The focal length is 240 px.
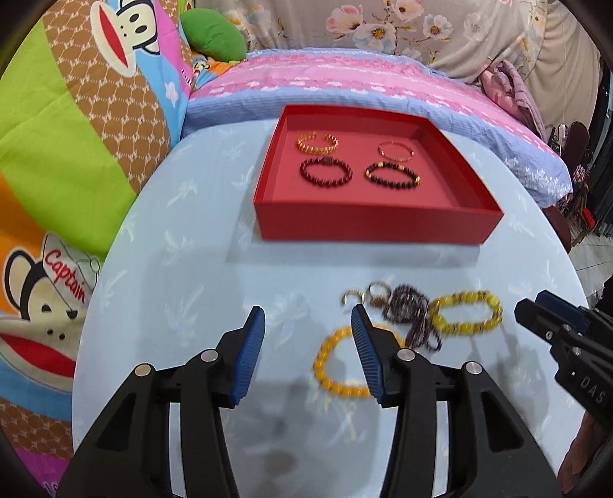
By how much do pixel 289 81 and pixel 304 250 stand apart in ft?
1.60

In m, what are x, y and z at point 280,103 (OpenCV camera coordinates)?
(-0.053, -0.298, 0.415)

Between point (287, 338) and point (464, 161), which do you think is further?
point (464, 161)

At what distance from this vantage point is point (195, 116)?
0.42 metres

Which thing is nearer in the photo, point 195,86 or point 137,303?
point 137,303

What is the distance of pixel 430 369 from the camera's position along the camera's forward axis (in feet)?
0.21

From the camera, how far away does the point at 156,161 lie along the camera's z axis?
31.4cm

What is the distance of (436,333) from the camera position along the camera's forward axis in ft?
0.54

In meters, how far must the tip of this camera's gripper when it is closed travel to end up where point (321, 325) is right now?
0.05

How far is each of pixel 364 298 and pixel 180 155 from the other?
1.164 feet

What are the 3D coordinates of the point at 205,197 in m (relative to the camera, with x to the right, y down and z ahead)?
(-0.122, -0.062, 0.261)

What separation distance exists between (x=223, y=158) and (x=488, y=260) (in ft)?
1.22

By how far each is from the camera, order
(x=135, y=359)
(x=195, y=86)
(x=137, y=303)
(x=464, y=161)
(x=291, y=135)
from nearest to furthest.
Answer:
(x=135, y=359) < (x=137, y=303) < (x=464, y=161) < (x=291, y=135) < (x=195, y=86)

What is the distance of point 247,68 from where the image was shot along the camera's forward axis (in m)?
0.61

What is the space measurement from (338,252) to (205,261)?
0.406ft

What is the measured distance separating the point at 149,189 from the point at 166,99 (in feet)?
0.63

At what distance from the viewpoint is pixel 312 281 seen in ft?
0.64

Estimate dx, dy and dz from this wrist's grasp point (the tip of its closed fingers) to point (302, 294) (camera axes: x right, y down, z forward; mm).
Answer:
(-3, 2, 58)

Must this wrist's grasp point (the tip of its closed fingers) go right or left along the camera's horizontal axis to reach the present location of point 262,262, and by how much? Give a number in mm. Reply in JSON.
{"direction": "left", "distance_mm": 39}

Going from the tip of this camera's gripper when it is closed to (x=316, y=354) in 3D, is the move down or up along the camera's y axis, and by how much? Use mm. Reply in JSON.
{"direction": "down", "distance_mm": 42}

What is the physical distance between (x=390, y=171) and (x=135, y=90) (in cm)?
41.2

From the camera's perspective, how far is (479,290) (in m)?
0.18

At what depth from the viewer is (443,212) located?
17.7 centimetres

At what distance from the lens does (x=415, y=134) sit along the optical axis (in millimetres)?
345

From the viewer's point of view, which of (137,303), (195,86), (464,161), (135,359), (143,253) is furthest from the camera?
(195,86)

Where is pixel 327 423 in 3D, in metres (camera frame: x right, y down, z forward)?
(0.014, 0.119, 0.128)

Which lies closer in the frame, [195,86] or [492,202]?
[492,202]
